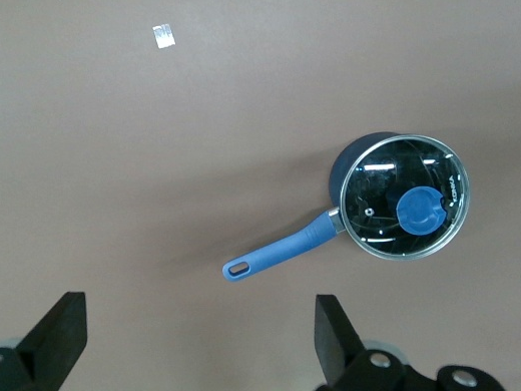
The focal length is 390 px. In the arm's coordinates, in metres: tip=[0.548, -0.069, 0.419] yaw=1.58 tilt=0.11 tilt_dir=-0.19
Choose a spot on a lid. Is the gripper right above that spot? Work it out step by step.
Lid: pixel (405, 190)
Going straight down, the gripper lands at: (225, 141)
Offset right in the image ≈ 0.230 m
Offset up in the image ≈ -0.050 m
Image right, in the arm's axes = (cos(yaw), sin(yaw)) = (cos(1.58), sin(1.58)) = (-0.009, 1.000)
Image up, in the arm's axes = (-sin(yaw), cos(yaw)) = (-1.000, -0.009)
Move = offset right × image right + offset up × image up = 0.230 × (-0.009, 1.000) + (-0.050) × (-1.000, -0.009) = (0.048, 0.230) m
Target = tip + move = (0.548, -0.069) + (0.048, 0.230) = (0.596, 0.161) m
Length of the move = √(0.048² + 0.230²) = 0.235 m
Lined up (within 0.02 m)? 0.235 ≥ 0.02, so no
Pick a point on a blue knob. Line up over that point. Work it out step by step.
Blue knob: pixel (420, 211)
Going straight down, the gripper lands at: (225, 141)
Offset right in the image ≈ 0.235 m
Offset up in the image ≈ -0.066 m
Image right, in the arm's axes = (cos(yaw), sin(yaw)) = (cos(1.58), sin(1.58)) = (-0.009, 1.000)
Image up, in the arm's axes = (-sin(yaw), cos(yaw)) = (-1.000, -0.009)
Move = offset right × image right + offset up × image up = 0.235 × (-0.009, 1.000) + (-0.066) × (-1.000, -0.009) = (0.064, 0.236) m
Target = tip + move = (0.548, -0.069) + (0.064, 0.236) = (0.612, 0.167) m
Length of the move = √(0.064² + 0.236²) = 0.245 m
Already lined up (within 0.02 m)? 0.245 ≥ 0.02, so no
